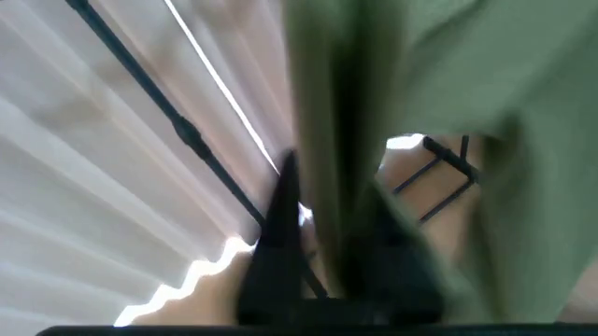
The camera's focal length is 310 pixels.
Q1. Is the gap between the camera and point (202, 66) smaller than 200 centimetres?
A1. Yep.

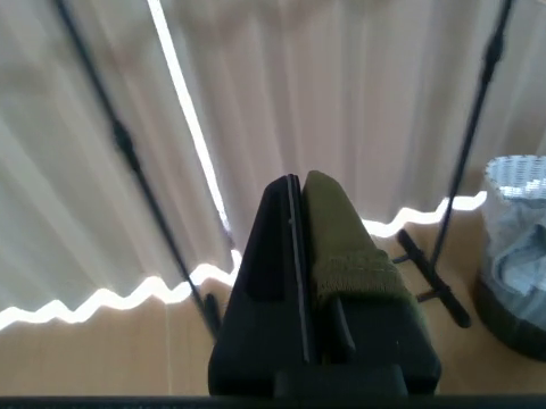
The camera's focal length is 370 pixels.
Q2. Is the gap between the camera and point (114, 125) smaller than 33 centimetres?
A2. Nope.

